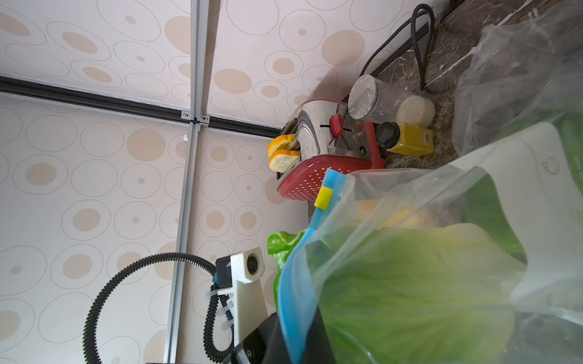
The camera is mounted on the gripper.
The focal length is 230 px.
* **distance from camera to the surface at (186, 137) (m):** 0.792
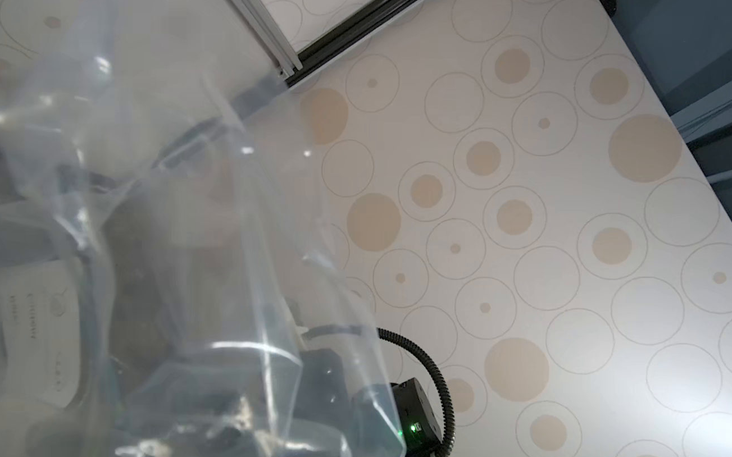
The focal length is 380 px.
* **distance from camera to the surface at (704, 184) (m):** 0.644
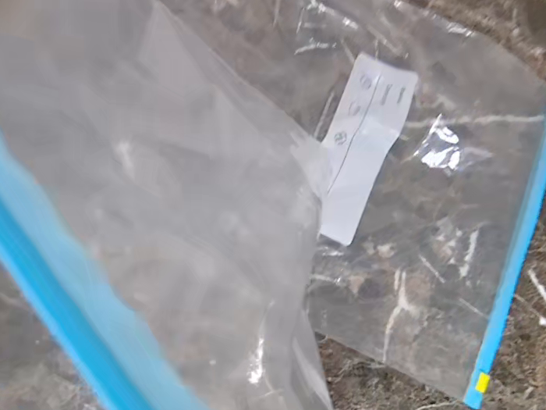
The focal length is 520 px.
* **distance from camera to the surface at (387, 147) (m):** 0.427
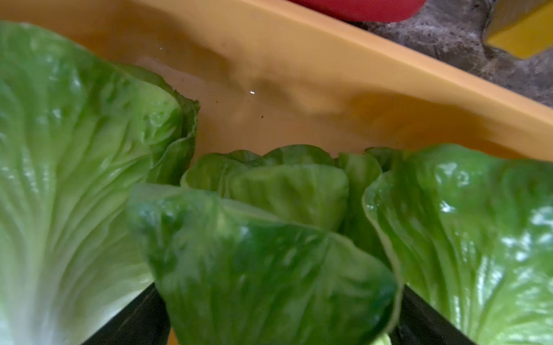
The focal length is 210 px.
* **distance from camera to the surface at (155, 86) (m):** 0.091
